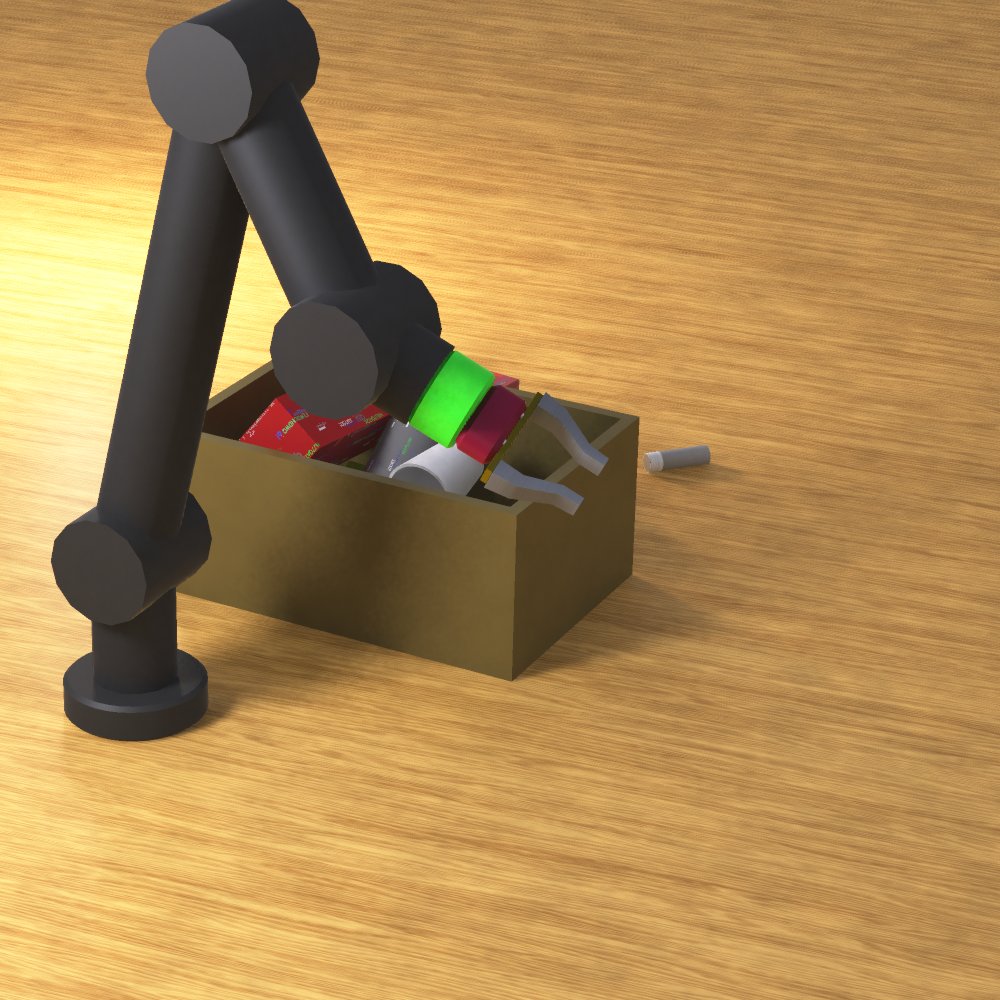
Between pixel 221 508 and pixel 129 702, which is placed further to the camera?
pixel 221 508

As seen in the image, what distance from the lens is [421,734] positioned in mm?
2815

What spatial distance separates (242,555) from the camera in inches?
118.29

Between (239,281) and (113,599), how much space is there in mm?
1141

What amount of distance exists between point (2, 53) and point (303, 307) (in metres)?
2.298

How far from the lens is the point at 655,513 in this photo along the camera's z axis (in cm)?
325.0

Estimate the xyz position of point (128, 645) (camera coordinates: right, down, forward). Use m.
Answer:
(-0.328, 0.128, 2.777)

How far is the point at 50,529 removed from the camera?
3.181 metres

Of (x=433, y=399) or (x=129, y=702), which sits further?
(x=129, y=702)

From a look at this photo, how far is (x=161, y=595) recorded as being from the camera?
2.767 m

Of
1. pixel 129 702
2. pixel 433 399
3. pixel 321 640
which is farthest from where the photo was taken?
pixel 321 640

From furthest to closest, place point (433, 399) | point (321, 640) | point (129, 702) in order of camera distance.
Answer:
point (321, 640)
point (129, 702)
point (433, 399)

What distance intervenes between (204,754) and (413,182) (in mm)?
1545

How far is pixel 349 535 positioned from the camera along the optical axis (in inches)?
115.57

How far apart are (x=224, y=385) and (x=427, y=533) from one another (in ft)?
2.297

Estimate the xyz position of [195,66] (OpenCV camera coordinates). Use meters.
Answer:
(-0.241, -0.343, 2.493)

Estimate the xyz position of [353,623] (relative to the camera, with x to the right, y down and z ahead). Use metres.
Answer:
(-0.138, 0.117, 2.972)

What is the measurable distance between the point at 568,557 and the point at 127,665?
1.454ft

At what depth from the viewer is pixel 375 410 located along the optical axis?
120.76 inches

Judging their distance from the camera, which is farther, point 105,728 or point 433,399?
point 105,728

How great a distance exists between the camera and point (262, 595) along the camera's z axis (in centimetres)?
301.1

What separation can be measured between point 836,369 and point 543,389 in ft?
1.137

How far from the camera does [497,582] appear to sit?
113.22 inches
